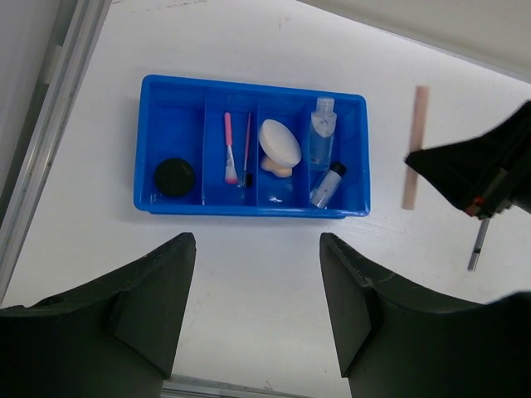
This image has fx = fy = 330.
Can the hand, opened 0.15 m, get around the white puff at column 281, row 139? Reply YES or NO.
YES
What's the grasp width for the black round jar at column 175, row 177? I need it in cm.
6.3 cm
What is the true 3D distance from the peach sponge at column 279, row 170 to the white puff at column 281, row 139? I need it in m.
0.050 m
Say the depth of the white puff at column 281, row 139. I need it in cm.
53.1 cm
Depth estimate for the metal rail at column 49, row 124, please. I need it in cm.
53.0 cm
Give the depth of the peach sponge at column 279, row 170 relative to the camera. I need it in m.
0.534 m
